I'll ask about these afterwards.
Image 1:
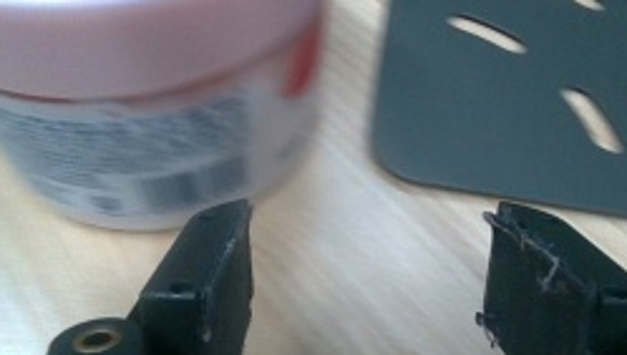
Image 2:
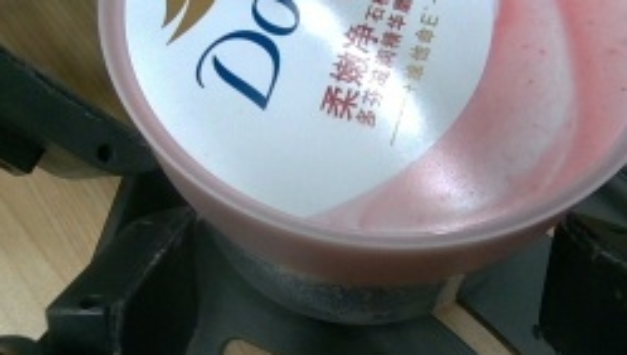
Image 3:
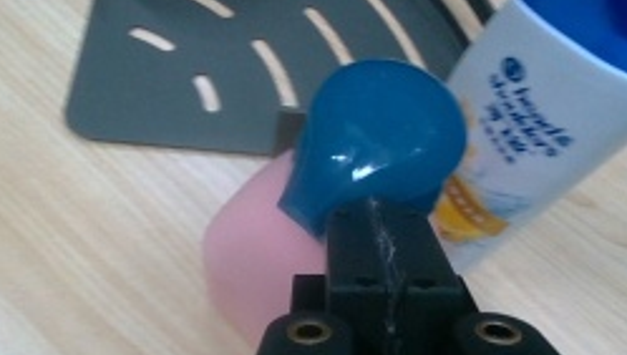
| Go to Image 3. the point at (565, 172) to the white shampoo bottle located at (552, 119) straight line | 2.0 cm. |
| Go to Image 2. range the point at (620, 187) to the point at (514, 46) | 8.8 cm. |
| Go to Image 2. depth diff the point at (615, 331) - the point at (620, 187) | -7.8 cm. |
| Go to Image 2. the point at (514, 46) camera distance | 9.1 cm. |
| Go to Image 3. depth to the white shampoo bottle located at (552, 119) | 15.6 cm. |
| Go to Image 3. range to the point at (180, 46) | 29.9 cm. |
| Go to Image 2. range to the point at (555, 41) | 9.1 cm. |
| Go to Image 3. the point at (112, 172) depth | 25.9 cm. |
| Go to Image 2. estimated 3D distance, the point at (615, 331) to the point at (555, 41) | 4.7 cm. |
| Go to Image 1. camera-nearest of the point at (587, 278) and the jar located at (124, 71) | The point at (587, 278). |
